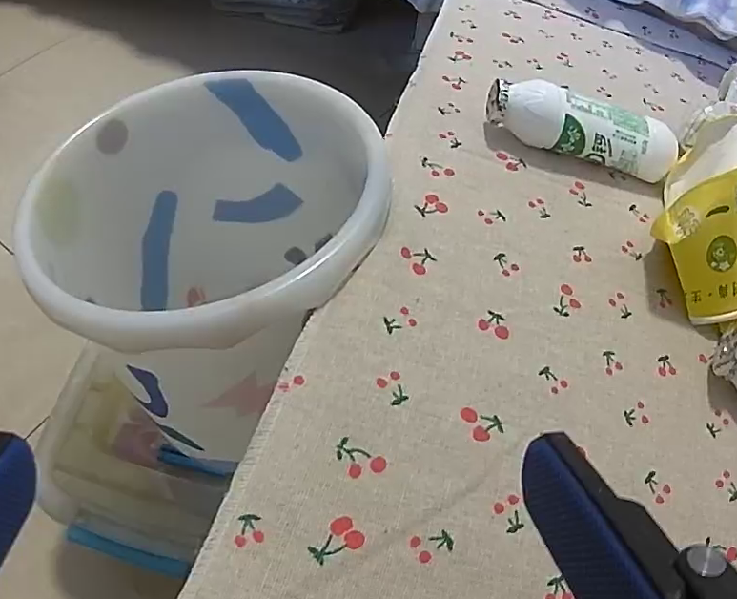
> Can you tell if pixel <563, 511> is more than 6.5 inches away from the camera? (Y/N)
N
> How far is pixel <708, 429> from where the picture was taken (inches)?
It's roughly 8.7 inches from the lens.
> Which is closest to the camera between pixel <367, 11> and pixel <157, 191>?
Pixel <157, 191> sits closer.
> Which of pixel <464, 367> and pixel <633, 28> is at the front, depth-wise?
Should be pixel <464, 367>.
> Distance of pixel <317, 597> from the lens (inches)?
Close to 6.3 inches.
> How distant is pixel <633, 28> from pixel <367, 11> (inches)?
About 28.3 inches, straight-line.
